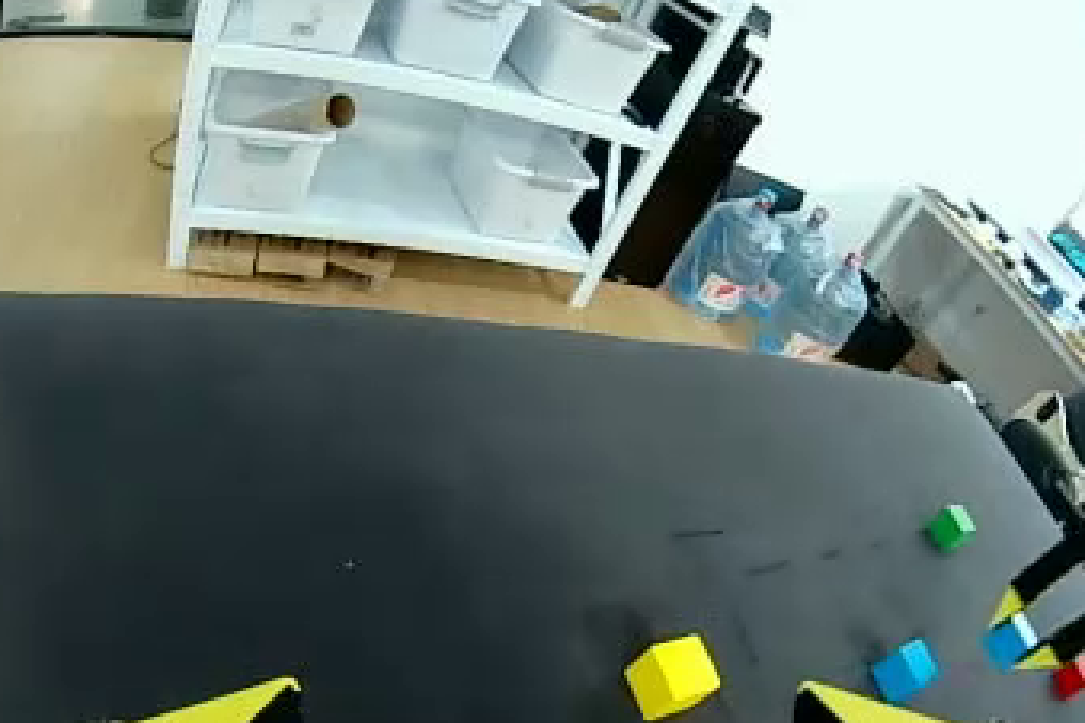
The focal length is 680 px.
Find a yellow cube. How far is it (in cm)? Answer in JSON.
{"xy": [676, 673], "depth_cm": 30.2}
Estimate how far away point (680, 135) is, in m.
1.68
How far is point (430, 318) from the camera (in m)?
0.45
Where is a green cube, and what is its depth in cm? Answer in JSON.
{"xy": [952, 526], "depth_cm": 51.6}
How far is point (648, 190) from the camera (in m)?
1.70
